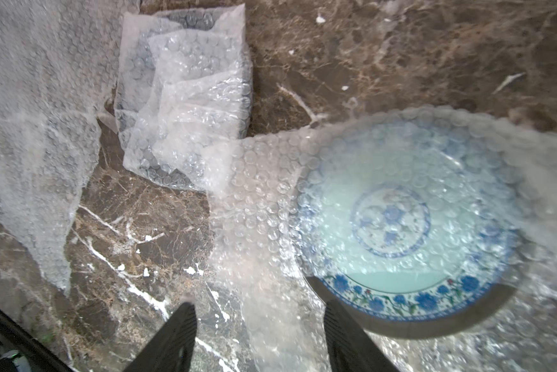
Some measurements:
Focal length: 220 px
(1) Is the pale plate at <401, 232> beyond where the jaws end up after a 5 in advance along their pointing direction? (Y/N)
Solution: N
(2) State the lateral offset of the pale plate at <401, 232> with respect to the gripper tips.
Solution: Right by 4.3 in
